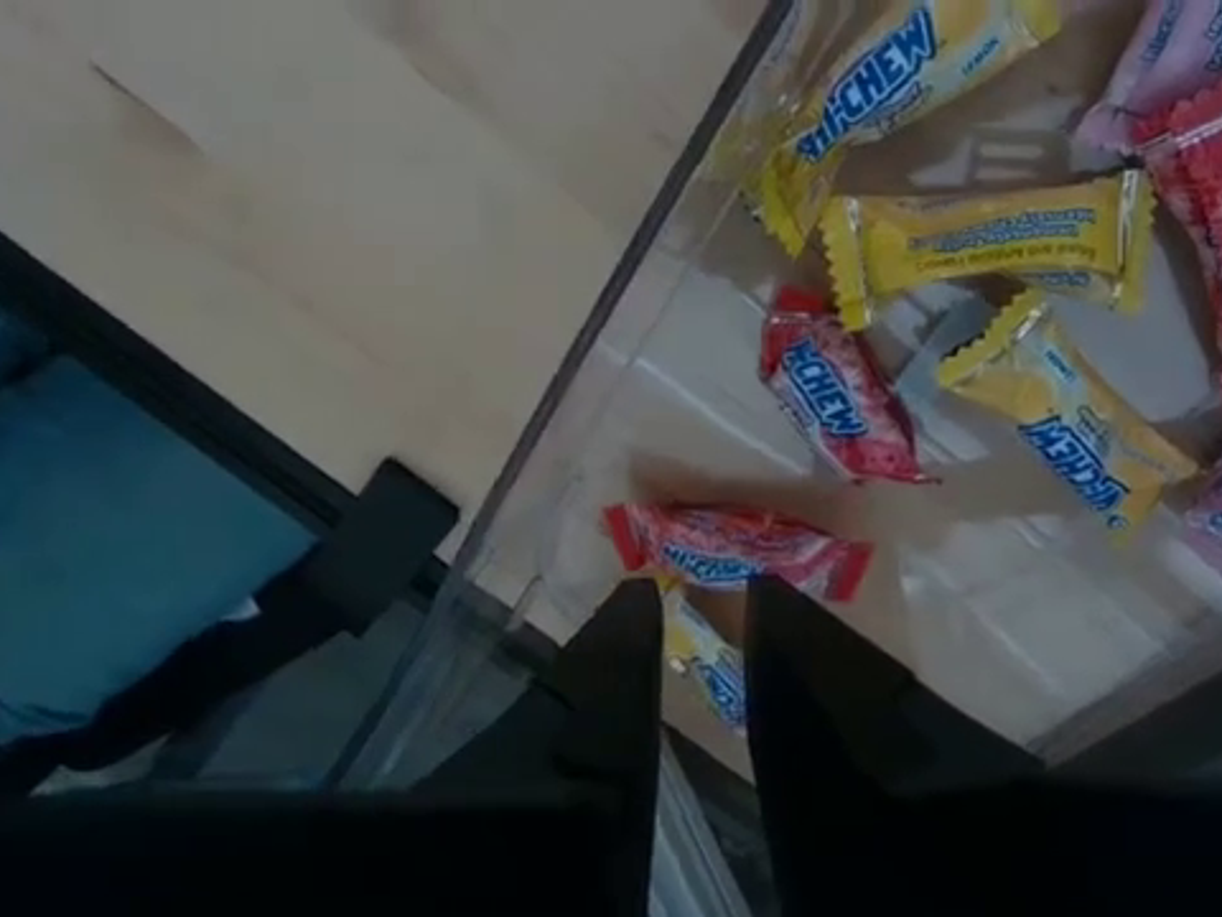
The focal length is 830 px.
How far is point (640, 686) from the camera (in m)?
0.07
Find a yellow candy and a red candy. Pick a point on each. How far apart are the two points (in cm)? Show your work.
Yellow candy: pixel (1065, 238), depth ≈ 15.0 cm
Red candy: pixel (714, 546), depth ≈ 19.9 cm
Difference across the image ≈ 8.4 cm
Depth difference = 19.9 - 15.0 = 4.9 cm
Straight-line distance = sqrt(difference across the image^2 + depth difference^2) = sqrt(8.4^2 + 4.9^2) = 9.7 cm
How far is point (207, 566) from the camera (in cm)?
55.3
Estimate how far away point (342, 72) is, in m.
0.18
